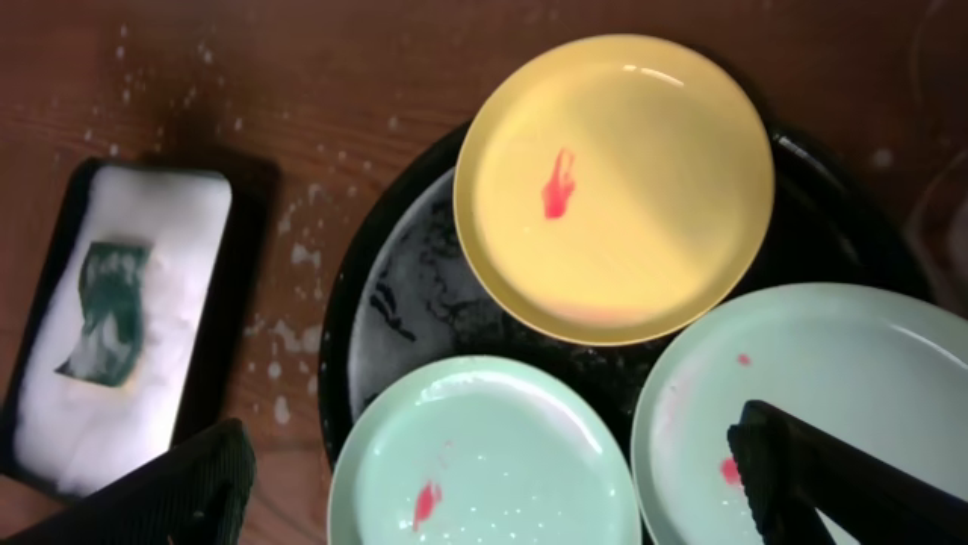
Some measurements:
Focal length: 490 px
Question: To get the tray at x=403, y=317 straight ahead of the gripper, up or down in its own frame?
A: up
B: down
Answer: B: down

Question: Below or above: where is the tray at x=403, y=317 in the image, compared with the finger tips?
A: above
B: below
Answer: A: above

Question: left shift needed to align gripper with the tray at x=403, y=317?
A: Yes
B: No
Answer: A: Yes

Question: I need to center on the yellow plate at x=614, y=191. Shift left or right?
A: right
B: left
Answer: A: right

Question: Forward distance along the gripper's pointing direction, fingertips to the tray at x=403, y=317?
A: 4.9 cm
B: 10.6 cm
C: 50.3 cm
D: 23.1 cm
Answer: D: 23.1 cm

